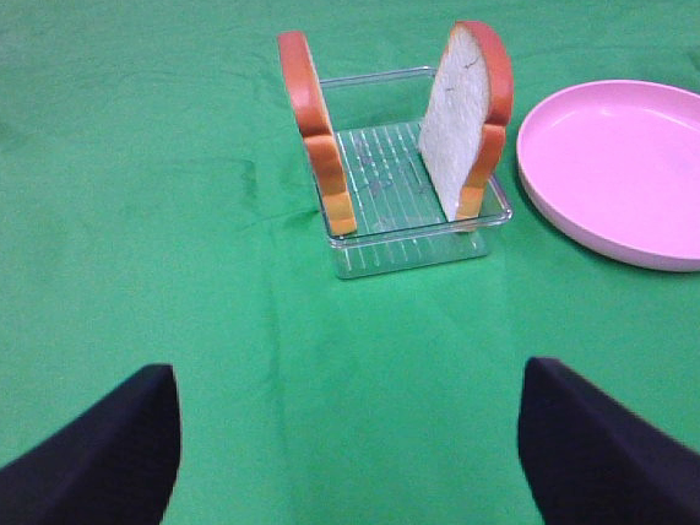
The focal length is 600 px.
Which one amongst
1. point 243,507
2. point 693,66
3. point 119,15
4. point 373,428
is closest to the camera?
point 243,507

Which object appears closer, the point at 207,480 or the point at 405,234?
the point at 207,480

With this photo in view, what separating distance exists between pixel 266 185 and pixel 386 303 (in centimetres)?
15.7

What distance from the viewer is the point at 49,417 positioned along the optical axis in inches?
15.13

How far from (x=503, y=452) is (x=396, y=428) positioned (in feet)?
0.21

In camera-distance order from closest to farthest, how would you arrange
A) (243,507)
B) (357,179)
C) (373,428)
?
(243,507), (373,428), (357,179)

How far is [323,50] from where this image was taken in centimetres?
64.7

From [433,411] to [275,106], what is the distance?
342 mm

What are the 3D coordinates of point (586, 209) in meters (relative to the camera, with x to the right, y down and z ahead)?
(0.188, -0.043, 0.483)

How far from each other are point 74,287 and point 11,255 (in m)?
0.06

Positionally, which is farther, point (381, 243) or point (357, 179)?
point (357, 179)

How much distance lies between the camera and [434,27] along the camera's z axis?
0.67m

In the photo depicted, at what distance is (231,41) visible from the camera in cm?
66.2

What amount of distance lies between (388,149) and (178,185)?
18.6cm

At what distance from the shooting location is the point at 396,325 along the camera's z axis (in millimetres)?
424

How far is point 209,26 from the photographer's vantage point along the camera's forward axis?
681mm

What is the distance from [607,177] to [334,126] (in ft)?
0.79

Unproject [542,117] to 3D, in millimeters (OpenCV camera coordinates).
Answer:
(169, -128, 531)

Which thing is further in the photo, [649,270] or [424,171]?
[424,171]

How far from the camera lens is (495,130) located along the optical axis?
40.7 centimetres

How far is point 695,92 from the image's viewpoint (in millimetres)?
591

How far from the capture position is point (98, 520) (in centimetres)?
8.6

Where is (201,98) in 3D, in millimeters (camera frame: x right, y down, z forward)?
(-147, -162, 595)
